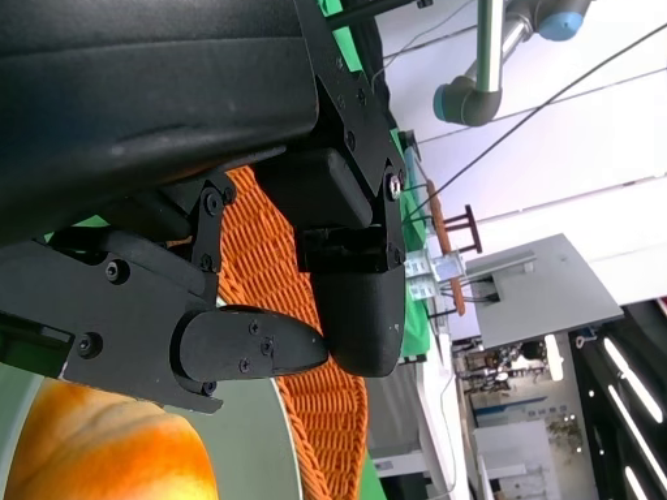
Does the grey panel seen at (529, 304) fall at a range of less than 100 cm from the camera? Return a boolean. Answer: false
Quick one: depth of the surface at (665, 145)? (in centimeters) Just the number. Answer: 194.6
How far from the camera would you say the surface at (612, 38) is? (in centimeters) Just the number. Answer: 177.5
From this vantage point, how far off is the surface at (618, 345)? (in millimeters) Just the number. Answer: 5142
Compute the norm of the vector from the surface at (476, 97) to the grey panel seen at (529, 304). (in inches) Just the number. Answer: 23.7
